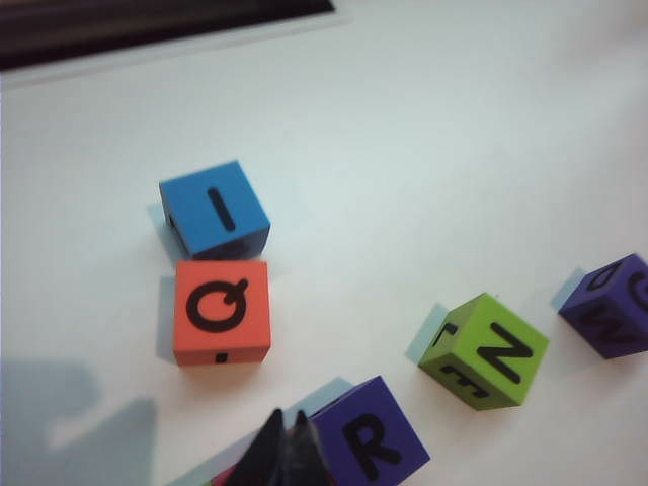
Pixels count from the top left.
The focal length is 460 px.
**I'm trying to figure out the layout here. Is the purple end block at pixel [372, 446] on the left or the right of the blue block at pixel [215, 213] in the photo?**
right

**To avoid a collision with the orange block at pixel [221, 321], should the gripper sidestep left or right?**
right

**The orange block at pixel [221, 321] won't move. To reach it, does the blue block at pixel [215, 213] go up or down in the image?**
down

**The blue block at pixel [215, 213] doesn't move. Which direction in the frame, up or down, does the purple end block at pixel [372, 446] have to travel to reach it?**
up

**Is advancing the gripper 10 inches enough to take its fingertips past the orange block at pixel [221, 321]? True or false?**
true

